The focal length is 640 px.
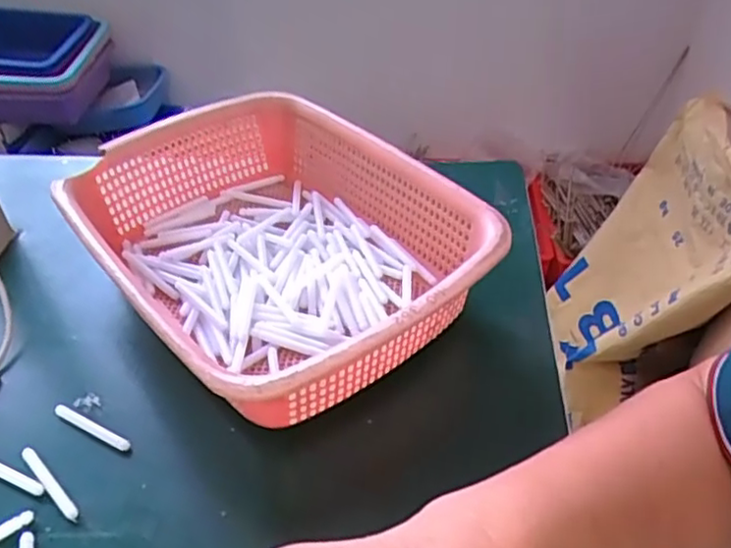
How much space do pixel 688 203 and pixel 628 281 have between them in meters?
0.173

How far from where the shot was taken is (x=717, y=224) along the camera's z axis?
98.7 cm

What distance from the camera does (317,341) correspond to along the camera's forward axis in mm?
421

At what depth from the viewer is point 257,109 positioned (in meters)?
0.532

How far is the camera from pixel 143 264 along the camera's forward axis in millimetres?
474

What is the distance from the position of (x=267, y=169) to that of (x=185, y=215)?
0.086 m

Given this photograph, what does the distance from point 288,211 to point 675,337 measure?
77.7cm

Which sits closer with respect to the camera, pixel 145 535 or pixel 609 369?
pixel 145 535

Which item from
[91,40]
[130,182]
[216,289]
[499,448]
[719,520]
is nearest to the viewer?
[719,520]

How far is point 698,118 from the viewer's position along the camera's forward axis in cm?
106.3

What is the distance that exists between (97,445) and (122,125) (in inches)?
44.37

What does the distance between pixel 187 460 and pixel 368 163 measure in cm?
24.7

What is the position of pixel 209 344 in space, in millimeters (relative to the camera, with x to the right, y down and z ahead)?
(-104, 47, 428)

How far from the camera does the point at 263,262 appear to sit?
46.9 centimetres

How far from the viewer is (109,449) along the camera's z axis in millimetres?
380

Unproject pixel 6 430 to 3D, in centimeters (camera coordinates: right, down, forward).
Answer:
(-21.9, 9.5, 39.1)

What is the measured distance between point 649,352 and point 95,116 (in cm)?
116.9

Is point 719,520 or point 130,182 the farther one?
point 130,182

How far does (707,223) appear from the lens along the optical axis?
1011mm

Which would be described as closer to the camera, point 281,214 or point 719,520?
point 719,520

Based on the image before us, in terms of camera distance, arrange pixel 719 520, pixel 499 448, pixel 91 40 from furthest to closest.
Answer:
pixel 91 40, pixel 499 448, pixel 719 520

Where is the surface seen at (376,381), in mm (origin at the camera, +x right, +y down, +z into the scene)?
(7, 67, 398)

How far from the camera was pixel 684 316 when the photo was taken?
96.9 centimetres
